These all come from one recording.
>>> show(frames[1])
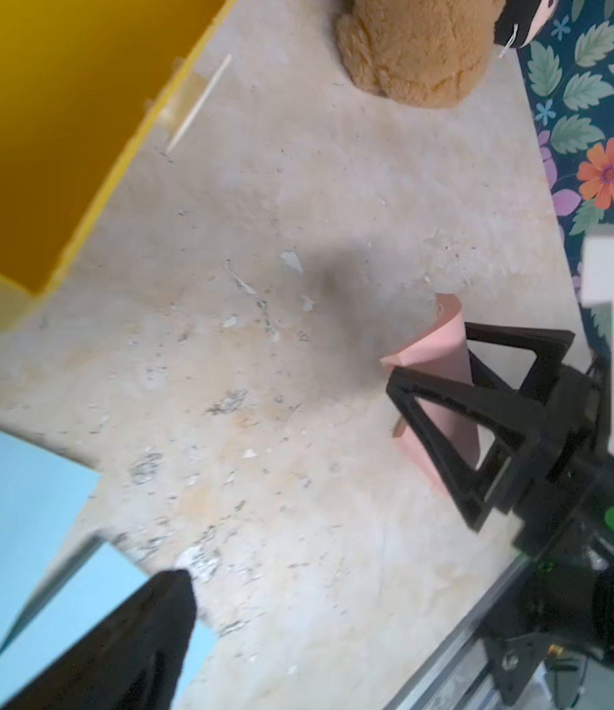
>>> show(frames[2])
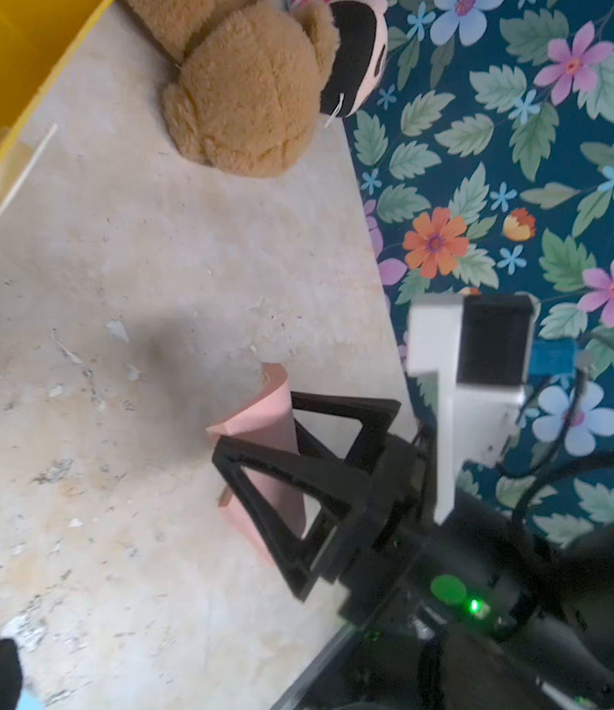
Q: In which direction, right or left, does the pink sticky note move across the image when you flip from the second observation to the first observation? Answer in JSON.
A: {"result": "right"}
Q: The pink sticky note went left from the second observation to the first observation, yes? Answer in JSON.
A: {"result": "no"}
